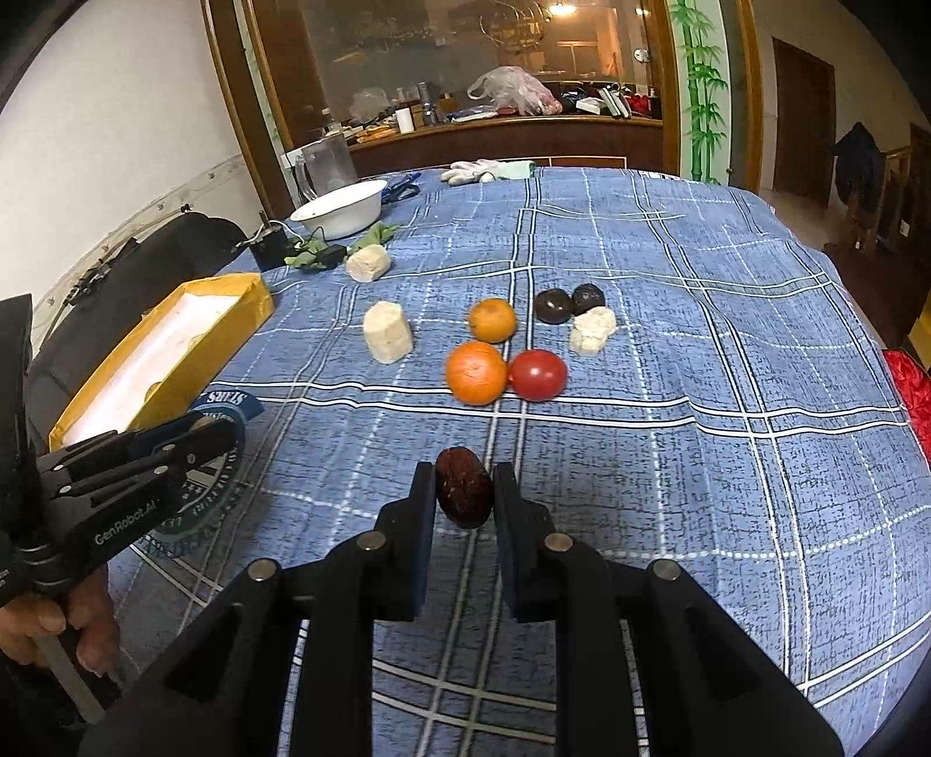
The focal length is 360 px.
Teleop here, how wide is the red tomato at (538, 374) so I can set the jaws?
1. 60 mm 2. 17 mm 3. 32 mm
3
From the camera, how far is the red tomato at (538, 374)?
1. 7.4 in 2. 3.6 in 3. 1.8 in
1
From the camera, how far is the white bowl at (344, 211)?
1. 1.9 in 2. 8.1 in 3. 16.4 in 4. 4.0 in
3
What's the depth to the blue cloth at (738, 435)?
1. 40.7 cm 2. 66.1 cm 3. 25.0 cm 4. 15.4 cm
4
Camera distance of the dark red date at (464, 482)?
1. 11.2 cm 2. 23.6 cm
1
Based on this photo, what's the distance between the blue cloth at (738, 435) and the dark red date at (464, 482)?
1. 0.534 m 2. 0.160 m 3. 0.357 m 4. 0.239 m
2
